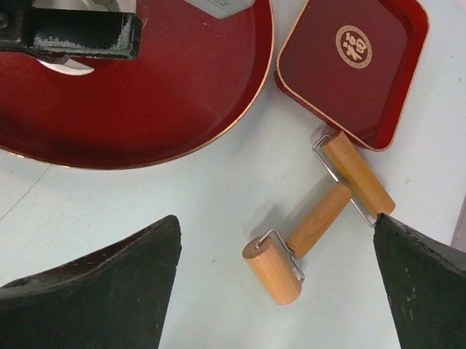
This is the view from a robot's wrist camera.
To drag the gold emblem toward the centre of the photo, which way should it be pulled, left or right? left
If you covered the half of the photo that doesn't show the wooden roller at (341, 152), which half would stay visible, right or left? right
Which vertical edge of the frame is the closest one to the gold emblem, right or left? right
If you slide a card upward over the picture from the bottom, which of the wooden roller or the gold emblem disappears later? the gold emblem
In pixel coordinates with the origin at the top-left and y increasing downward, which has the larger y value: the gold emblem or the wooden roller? the wooden roller
